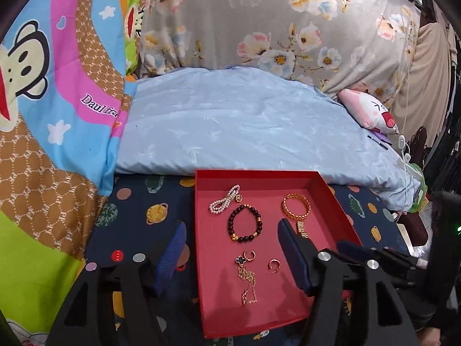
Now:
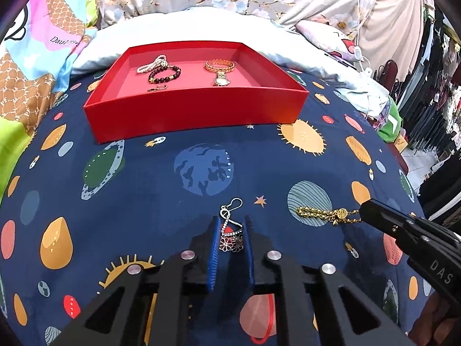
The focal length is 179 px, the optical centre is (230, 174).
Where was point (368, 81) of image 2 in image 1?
[406, 169]
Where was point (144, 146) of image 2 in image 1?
[251, 339]
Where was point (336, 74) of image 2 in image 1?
[385, 182]
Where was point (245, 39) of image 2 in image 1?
[310, 147]
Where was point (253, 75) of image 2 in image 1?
[327, 222]
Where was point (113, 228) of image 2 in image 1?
out of view
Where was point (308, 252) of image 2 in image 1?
out of view
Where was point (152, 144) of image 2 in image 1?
[258, 338]
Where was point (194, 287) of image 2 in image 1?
on the gripper
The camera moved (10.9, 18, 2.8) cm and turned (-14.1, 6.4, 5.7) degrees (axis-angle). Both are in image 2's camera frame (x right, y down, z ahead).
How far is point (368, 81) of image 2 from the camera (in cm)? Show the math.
Match in image 1: (406, 169)
Lens distortion: too large to triangulate
Depth ~ 51.5 cm
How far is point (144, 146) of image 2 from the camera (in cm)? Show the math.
Match in image 1: (251, 339)
Lens distortion: too large to triangulate
Depth ~ 16.0 cm
